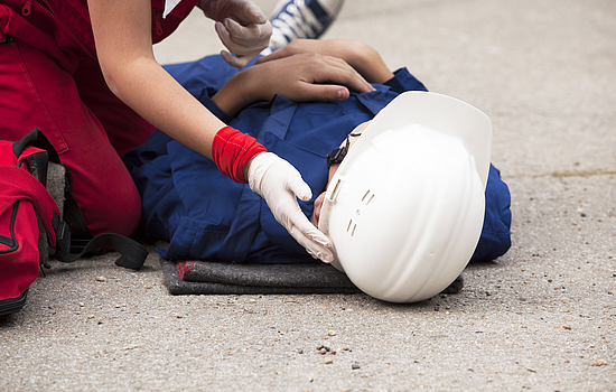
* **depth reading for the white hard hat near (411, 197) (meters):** 1.11
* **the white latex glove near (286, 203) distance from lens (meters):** 1.19
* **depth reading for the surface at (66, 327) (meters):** 1.16
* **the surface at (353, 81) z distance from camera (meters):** 1.43
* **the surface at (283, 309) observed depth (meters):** 1.22
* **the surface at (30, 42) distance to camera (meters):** 1.35
